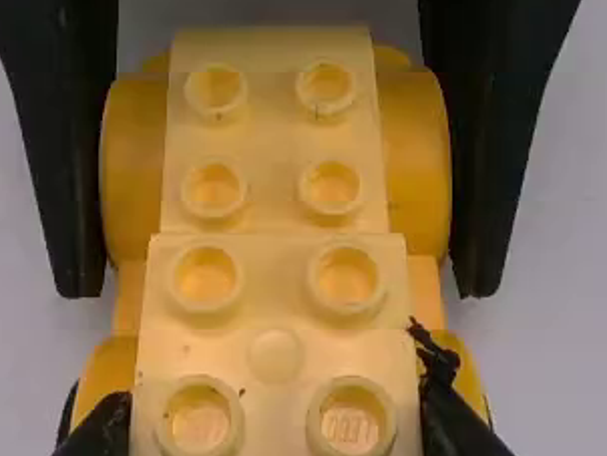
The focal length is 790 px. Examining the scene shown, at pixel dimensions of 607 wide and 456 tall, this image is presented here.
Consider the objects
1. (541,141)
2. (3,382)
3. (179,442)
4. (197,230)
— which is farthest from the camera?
(541,141)

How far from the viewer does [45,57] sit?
0.351 ft

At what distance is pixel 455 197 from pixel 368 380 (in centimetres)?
4.7

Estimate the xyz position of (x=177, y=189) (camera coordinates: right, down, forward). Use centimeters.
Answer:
(-1.8, -0.6, 11.1)

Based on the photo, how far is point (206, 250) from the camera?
0.098 metres

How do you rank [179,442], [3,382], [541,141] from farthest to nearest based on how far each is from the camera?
[541,141], [3,382], [179,442]

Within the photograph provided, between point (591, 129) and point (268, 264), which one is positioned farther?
point (591, 129)

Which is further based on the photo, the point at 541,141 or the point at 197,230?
the point at 541,141

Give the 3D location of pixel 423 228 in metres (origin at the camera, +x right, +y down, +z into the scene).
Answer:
(0.018, 0.000, 0.120)

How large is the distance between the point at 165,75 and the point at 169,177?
0.90 inches

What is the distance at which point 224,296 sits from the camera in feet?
0.317

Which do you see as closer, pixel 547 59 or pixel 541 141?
pixel 547 59

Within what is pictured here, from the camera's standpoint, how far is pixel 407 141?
0.120 m

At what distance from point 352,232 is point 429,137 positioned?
2.1 cm

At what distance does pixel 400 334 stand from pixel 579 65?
10.0 centimetres

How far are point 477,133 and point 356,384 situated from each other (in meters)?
0.047

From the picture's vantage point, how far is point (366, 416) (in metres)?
0.089

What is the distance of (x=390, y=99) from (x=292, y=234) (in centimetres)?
2.9

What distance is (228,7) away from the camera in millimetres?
172

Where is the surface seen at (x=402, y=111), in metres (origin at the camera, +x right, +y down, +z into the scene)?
(0.015, -0.018, 0.121)

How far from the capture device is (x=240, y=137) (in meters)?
0.114

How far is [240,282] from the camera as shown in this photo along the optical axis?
9.4 centimetres

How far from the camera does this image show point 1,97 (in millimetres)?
161
